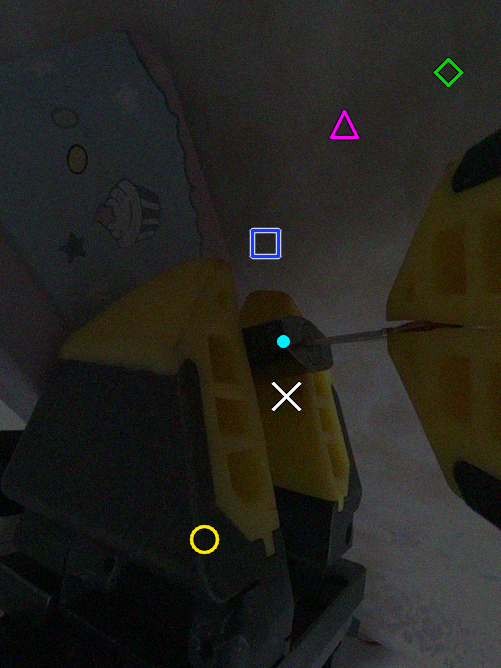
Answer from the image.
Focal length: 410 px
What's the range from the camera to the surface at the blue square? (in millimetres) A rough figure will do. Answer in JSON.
{"estimate_mm": 154}

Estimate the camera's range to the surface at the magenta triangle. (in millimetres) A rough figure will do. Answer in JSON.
{"estimate_mm": 111}

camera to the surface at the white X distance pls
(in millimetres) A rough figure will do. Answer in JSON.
{"estimate_mm": 112}

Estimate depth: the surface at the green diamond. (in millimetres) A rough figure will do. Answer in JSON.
{"estimate_mm": 92}

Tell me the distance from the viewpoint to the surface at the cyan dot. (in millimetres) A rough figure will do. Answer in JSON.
{"estimate_mm": 101}

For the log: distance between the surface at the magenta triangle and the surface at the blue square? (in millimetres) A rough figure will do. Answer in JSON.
{"estimate_mm": 53}

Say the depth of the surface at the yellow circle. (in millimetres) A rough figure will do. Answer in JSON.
{"estimate_mm": 68}

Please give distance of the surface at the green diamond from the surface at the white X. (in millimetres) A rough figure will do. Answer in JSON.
{"estimate_mm": 86}

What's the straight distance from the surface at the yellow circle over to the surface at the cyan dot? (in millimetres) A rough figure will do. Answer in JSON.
{"estimate_mm": 49}

